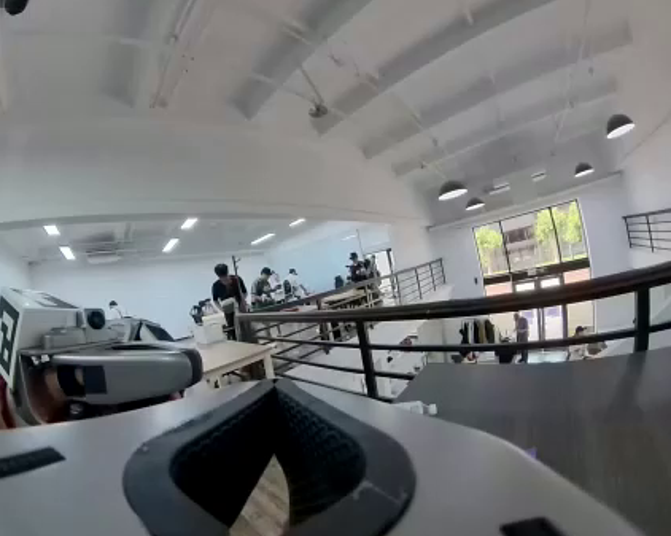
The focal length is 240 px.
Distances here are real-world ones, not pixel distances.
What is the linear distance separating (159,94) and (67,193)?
1387mm

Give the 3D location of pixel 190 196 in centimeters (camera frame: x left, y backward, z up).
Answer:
(148.3, -212.8, 76.1)

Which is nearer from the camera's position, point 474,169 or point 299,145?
point 299,145

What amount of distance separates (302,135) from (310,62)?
1.33 meters

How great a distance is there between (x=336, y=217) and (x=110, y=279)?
5150mm

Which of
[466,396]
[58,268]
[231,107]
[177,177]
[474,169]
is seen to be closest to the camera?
[466,396]

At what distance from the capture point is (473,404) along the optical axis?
0.72m

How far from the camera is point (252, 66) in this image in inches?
84.59

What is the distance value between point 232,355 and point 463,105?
16.982 feet

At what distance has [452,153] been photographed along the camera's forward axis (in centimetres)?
522.5

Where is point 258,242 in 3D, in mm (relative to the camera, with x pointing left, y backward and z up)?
(1866, -5623, 631)

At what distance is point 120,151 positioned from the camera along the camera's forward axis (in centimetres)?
158.5

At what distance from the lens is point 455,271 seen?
7.00 metres

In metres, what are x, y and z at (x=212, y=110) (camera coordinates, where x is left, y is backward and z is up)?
(1.486, -2.465, 2.055)

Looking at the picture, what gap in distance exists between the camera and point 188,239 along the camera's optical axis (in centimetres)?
487.6

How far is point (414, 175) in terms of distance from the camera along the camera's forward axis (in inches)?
246.34

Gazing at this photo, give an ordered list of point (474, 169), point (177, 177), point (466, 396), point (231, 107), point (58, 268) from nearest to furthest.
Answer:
1. point (466, 396)
2. point (177, 177)
3. point (231, 107)
4. point (58, 268)
5. point (474, 169)

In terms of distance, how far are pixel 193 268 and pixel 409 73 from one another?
19.160 feet

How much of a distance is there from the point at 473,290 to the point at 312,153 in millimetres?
5875

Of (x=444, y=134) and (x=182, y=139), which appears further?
(x=444, y=134)

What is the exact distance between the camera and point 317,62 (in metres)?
2.47

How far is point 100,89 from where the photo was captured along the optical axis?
4.403 ft

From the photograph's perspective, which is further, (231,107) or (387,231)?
(387,231)
